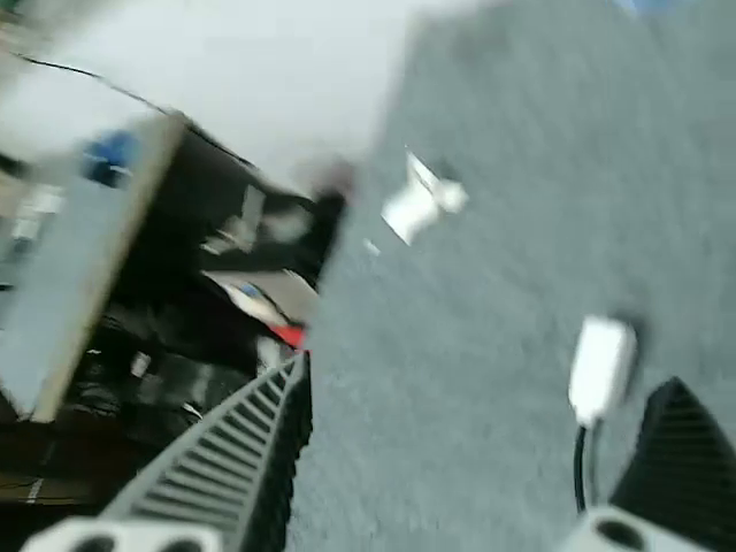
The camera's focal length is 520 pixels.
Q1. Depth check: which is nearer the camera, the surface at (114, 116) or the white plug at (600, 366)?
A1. The white plug at (600, 366).

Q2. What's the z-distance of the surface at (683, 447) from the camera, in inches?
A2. 3.6in from the camera.

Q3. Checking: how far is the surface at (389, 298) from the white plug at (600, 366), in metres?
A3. roughly 0.189m

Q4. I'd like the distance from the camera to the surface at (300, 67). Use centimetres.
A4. It's about 78.5cm away.

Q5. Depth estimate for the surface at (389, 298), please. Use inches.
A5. Estimated at 16.9in.

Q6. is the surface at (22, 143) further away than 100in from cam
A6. nope

